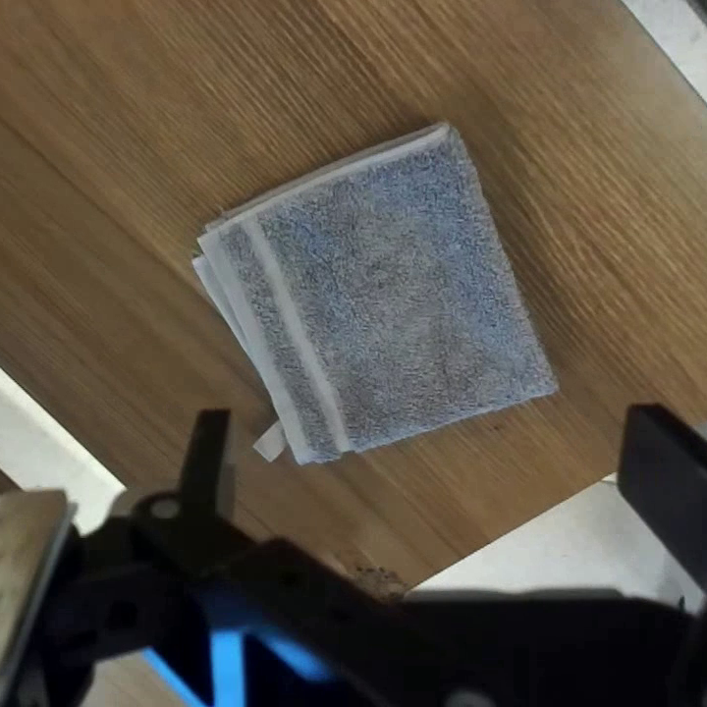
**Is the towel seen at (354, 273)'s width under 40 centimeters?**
Yes

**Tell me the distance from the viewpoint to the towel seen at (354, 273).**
It's roughly 16.9 inches from the lens.

